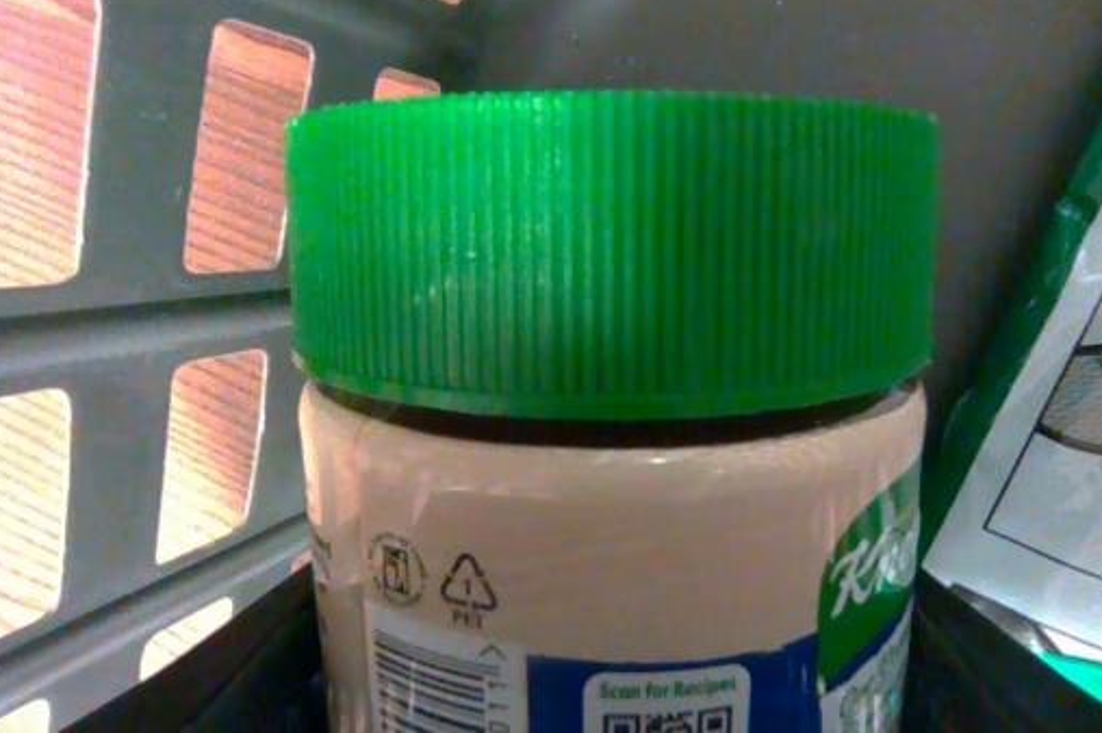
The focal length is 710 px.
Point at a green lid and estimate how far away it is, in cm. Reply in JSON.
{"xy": [606, 256], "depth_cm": 5.1}
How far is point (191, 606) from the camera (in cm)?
8.9
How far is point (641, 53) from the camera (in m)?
0.101
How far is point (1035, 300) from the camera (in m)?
0.090
